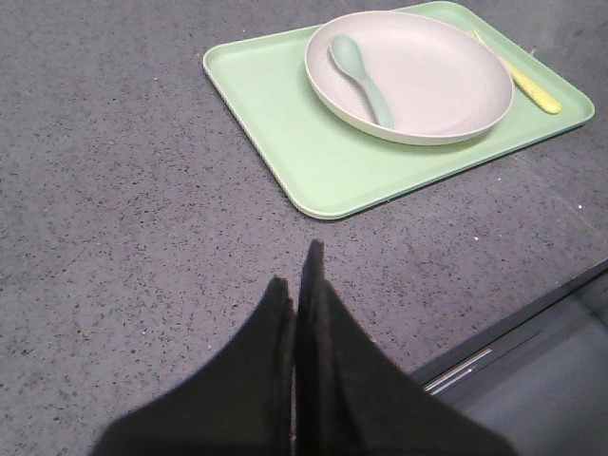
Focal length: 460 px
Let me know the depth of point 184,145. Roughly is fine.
about 438 mm

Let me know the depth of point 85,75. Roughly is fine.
about 488 mm

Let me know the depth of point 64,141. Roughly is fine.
about 427 mm

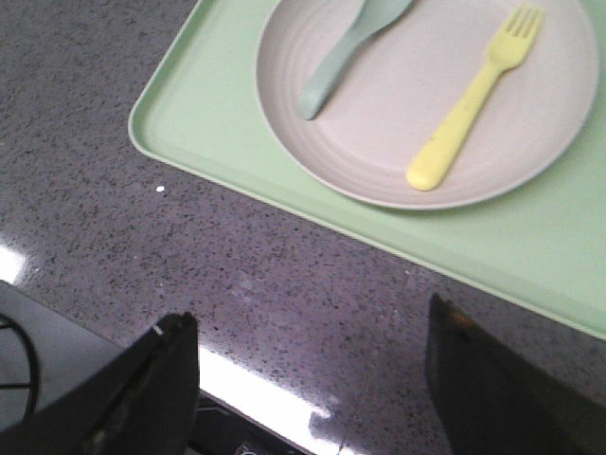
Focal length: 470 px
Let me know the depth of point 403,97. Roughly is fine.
about 336 mm

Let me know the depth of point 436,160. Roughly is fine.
about 308 mm

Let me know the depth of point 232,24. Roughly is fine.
about 395 mm

